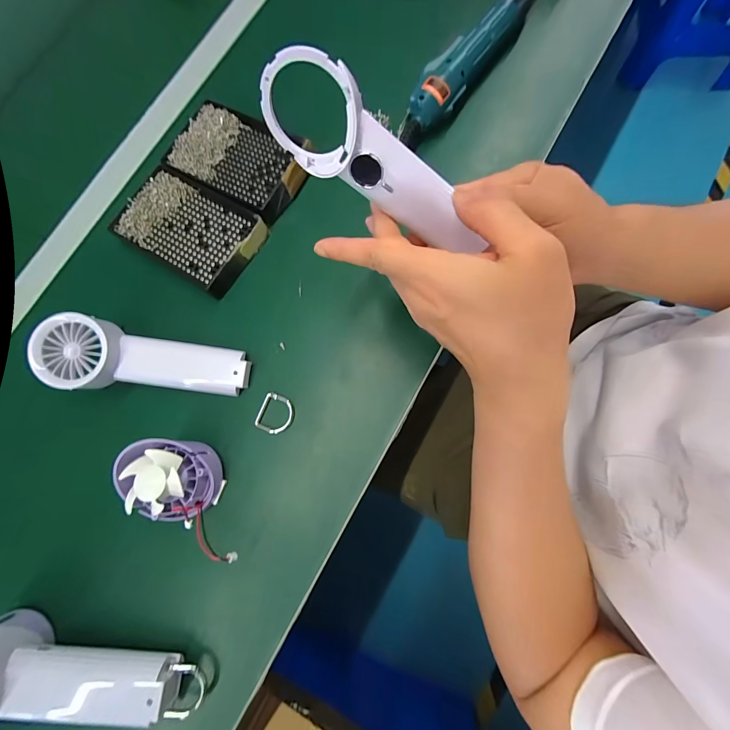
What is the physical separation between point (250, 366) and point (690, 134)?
1953 mm

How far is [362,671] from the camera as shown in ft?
2.610

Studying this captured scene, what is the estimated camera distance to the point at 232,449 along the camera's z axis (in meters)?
0.302

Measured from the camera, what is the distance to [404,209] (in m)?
0.230

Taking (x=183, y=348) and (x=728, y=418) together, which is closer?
(x=728, y=418)

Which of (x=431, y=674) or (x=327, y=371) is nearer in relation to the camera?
(x=327, y=371)

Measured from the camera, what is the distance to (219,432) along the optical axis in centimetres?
30.6

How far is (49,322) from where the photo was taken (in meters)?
0.282

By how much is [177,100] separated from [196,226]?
0.216m

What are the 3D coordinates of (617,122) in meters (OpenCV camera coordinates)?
(1.005, -0.967, 1.346)

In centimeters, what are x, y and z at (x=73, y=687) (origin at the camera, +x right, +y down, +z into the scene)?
(-20.8, 22.9, 24.1)

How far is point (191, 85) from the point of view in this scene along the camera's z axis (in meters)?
0.428

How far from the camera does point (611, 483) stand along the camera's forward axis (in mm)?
261

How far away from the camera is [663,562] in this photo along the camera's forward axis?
0.197m

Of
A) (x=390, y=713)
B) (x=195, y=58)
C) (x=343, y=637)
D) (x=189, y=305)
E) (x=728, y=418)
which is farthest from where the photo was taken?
(x=343, y=637)

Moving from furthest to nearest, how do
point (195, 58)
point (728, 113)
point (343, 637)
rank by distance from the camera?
point (728, 113) → point (343, 637) → point (195, 58)

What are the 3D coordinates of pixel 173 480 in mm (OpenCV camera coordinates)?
(-144, 87, 254)

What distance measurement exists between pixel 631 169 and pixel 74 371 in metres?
2.005

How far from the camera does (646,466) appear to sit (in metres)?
0.253

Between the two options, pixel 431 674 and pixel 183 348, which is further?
pixel 431 674

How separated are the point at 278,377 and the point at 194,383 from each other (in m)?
0.074

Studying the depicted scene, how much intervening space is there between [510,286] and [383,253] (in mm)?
74

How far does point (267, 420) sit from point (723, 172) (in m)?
1.716
